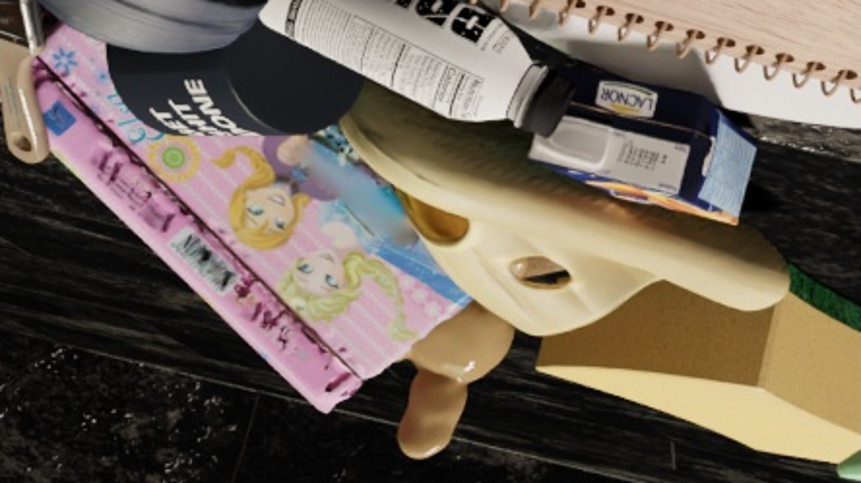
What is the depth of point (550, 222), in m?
0.788
